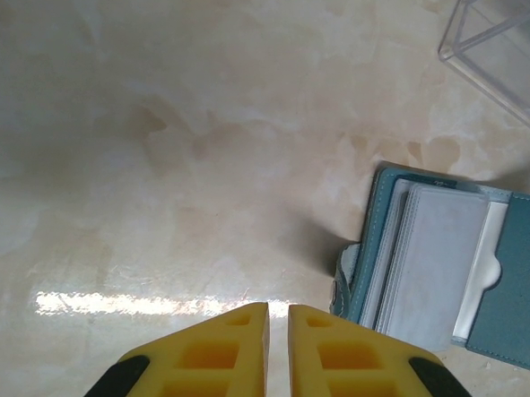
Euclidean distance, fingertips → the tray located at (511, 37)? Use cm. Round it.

21 cm away.

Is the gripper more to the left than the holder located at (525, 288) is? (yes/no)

Yes

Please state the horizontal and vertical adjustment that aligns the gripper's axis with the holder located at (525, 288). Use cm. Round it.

It's 15 cm right and 7 cm down.

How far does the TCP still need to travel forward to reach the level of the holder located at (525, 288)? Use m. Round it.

0.09 m or so.

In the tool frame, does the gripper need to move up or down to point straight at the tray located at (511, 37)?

You'd move up.

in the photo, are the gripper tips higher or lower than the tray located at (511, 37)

The gripper tips are lower in the photo.

